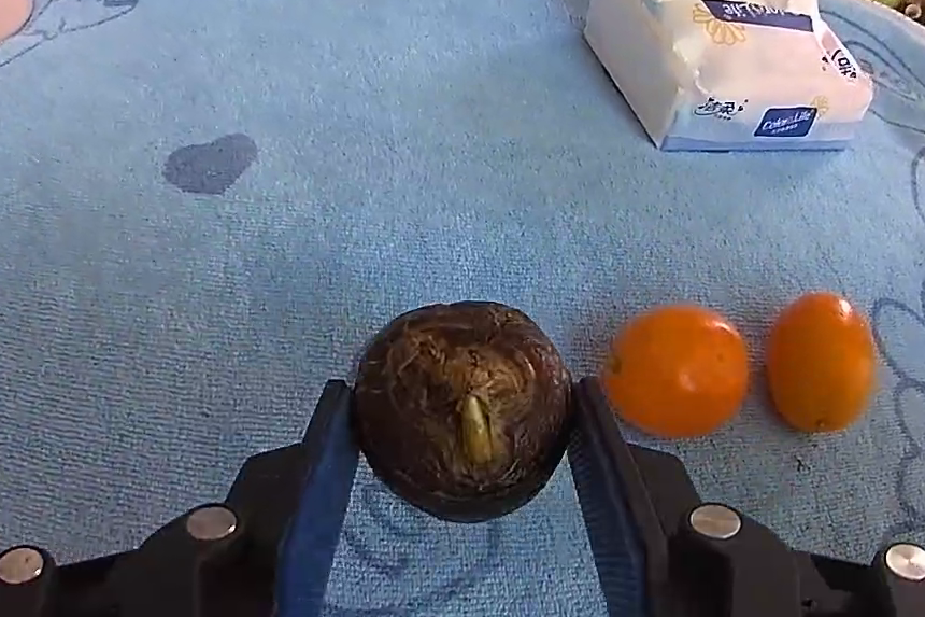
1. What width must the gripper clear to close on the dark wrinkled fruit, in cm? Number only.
3.7
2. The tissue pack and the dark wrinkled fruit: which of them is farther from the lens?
tissue pack
